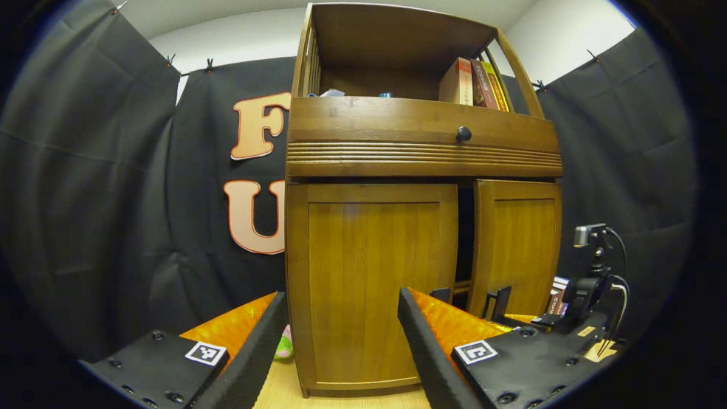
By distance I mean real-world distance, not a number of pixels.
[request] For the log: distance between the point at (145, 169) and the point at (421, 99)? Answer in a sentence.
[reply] Between the point at (145, 169) and the point at (421, 99), the distance is 113.5 centimetres.
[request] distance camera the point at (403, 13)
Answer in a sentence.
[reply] The point at (403, 13) appears at a camera distance of 49.2 centimetres.
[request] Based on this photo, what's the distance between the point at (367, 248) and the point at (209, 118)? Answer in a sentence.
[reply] The 3D distance between the point at (367, 248) and the point at (209, 118) comes to 102.6 centimetres.
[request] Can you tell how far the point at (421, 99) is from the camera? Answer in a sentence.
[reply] The distance from the camera to the point at (421, 99) is 81.2 centimetres.
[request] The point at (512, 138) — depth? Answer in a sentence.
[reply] The distance from the camera to the point at (512, 138) comes out to 37.8 centimetres.
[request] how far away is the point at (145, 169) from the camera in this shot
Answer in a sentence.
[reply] Relative to the camera, the point at (145, 169) sits at a depth of 60.9 centimetres.
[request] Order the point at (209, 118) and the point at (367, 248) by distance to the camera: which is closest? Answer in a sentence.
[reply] Comparing how far the point at (209, 118) and the point at (367, 248) are from the camera, the nearer is the point at (367, 248).
